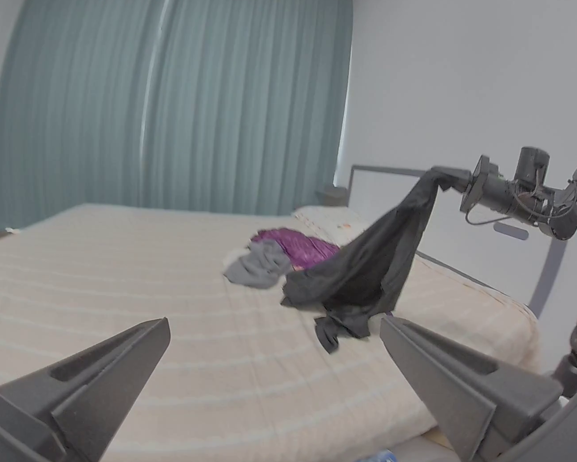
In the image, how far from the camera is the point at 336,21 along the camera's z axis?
1627 millimetres

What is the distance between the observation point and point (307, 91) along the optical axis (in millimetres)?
1773

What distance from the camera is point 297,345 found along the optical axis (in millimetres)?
476

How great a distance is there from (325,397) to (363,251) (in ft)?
0.945

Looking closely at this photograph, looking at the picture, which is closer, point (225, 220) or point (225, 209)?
point (225, 220)

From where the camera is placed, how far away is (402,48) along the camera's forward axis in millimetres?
1169

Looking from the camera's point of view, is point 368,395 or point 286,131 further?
point 286,131

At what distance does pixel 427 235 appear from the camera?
108.9cm

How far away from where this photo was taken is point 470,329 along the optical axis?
54.4 centimetres

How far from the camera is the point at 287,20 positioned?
152.1cm

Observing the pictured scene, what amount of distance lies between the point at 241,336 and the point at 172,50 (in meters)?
2.018

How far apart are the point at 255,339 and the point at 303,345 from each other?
0.104 meters

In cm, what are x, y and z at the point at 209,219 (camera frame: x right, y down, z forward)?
(-48.5, -6.4, 136.6)

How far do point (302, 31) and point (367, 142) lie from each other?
1.169 m

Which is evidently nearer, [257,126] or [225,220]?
[225,220]

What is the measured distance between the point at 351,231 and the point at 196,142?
4.382ft

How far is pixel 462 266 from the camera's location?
0.892 meters

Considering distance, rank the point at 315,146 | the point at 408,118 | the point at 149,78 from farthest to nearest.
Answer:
the point at 315,146
the point at 149,78
the point at 408,118

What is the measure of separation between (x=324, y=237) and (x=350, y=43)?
6.222 ft

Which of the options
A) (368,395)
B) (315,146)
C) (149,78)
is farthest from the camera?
(315,146)

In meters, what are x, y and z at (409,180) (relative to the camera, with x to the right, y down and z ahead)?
(0.697, -0.279, 1.216)

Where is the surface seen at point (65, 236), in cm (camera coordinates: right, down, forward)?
(-94.3, 4.4, 72.9)

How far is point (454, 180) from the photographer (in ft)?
1.112
